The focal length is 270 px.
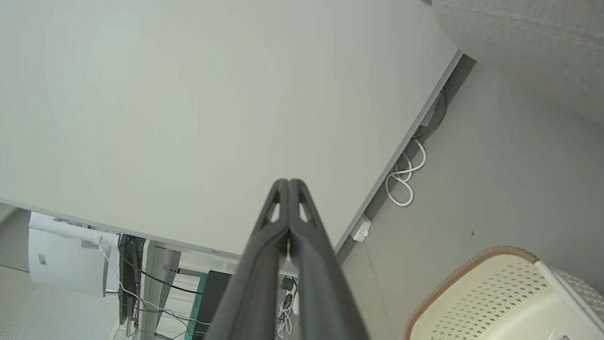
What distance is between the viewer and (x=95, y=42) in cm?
59.1

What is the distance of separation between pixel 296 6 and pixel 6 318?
2909 millimetres

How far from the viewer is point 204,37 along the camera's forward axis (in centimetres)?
61.4

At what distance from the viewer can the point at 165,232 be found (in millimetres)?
913

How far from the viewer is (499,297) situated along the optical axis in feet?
1.429

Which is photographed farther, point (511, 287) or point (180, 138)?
point (180, 138)

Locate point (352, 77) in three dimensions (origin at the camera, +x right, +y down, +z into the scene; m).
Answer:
(0.126, -0.235, 0.691)

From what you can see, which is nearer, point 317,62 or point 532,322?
point 532,322

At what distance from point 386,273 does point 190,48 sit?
81.5 centimetres

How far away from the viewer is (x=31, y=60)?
1.941ft

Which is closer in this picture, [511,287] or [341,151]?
[511,287]

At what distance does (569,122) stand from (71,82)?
1.058m

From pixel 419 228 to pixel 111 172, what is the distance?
0.905 metres

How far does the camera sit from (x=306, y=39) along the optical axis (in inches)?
25.05

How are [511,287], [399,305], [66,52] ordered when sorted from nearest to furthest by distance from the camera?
1. [511,287]
2. [66,52]
3. [399,305]

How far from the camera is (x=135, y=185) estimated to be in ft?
2.640

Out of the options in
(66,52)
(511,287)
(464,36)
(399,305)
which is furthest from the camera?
(399,305)

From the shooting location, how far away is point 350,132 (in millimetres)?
770

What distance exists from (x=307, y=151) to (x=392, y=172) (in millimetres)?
322

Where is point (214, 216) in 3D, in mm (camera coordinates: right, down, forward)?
(-297, 156, 892)

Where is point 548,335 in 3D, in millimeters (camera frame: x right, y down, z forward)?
(377, 252, 397)

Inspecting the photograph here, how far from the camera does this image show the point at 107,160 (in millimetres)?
752

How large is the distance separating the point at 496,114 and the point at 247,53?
592 millimetres
